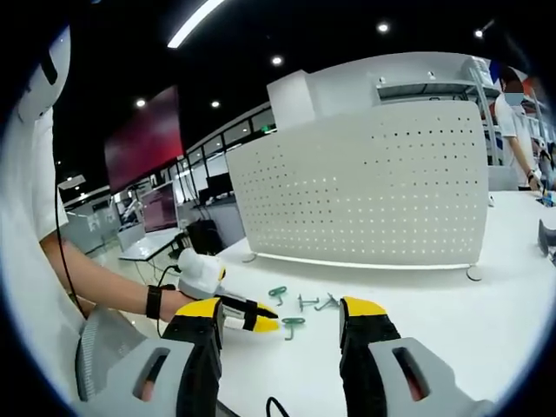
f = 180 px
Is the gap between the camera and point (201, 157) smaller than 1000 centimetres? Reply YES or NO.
YES
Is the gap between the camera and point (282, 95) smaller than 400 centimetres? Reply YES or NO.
YES
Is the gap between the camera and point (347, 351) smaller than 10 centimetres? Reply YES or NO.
YES
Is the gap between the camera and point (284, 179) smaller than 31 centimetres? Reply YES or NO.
NO
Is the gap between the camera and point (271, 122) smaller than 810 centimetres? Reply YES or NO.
YES
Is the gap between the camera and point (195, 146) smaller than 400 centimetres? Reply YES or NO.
NO
